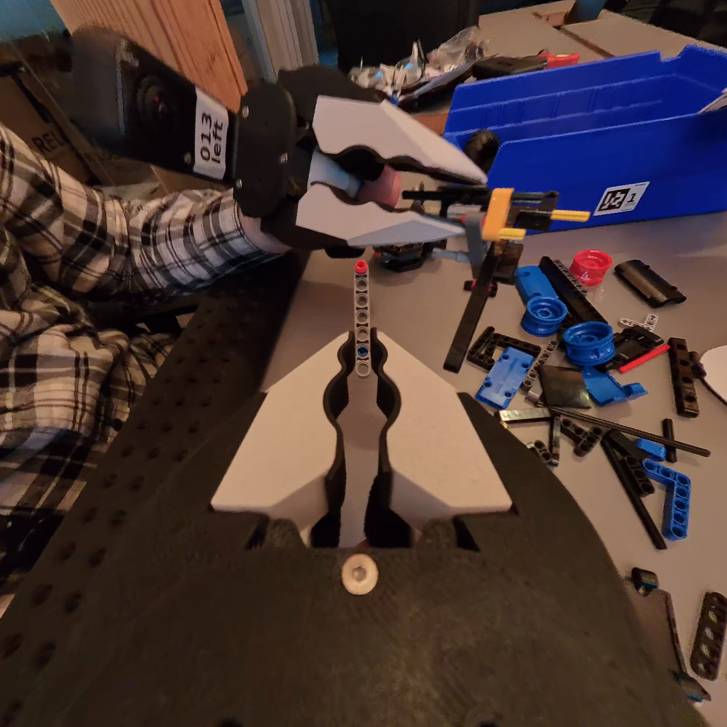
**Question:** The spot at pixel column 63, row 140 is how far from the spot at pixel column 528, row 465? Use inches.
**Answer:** about 122.0 inches

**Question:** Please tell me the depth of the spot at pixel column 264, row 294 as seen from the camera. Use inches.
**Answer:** about 12.6 inches

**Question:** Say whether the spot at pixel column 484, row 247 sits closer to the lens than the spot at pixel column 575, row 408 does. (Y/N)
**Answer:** Y

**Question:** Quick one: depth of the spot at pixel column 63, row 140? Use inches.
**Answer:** about 77.3 inches

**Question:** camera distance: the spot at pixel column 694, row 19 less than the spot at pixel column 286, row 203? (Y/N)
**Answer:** N

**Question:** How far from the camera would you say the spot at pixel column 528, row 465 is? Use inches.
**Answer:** about 2.9 inches

